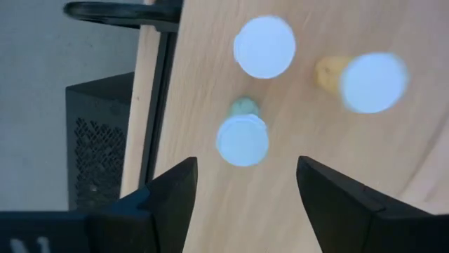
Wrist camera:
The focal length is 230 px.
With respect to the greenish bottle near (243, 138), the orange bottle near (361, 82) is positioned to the right in the frame.
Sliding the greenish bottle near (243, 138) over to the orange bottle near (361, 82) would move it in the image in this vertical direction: up.
